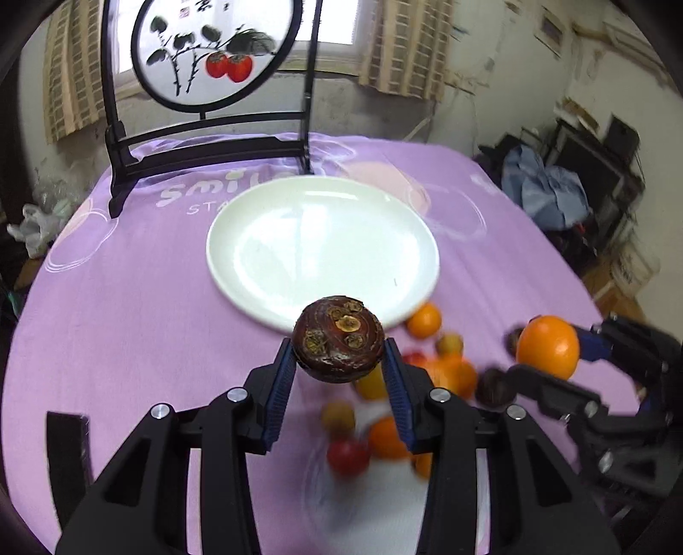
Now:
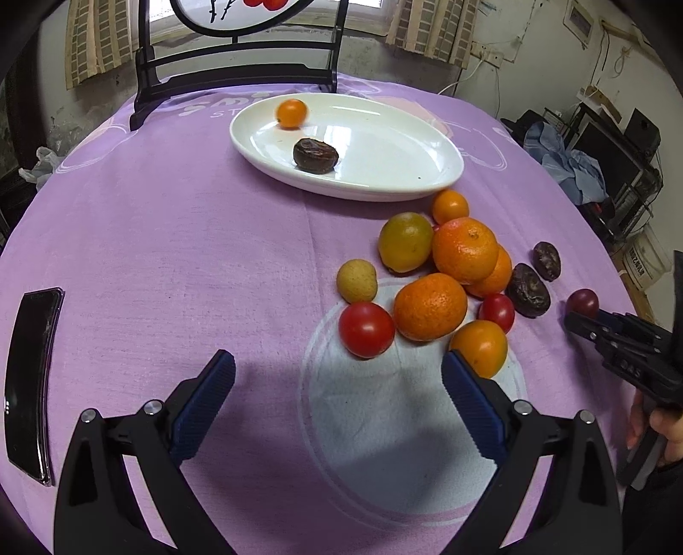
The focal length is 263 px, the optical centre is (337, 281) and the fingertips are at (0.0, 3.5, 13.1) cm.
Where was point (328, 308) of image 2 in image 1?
[316, 439]
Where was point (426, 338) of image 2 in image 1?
[398, 457]
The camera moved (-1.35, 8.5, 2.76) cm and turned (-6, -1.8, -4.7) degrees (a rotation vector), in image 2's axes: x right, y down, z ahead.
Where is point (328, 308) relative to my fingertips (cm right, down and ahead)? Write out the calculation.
Match in image 1: (316, 439)
Lens distortion: too large to triangulate
Depth ~ 16.1 cm
Right of the camera = (x - centre x) * depth / focal length = (328 - 337) * 16.1 / 263 = -0.6 cm
Down from the camera = (y - centre y) * depth / focal length = (308 - 281) * 16.1 / 263 = 1.7 cm
From the fingertips = (right, down, depth) - fingertips = (-0.6, 1.7, 16.1) - (0.0, 3.5, 13.1) = (-0.6, -1.8, 3.0) cm
Between the fingers? no
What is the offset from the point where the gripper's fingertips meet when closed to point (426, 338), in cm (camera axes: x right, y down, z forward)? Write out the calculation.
Match in image 1: (398, 457)
Lens distortion: too large to triangulate
Depth ~ 13.8 cm
Right of the camera ~ 5.0 cm
Down from the camera ~ 3.2 cm
From the fingertips = (right, down, depth) - fingertips = (5.0, 3.2, 13.8) - (0.0, 3.5, 13.1) = (5.0, -0.3, 0.7) cm
Between the fingers? maybe
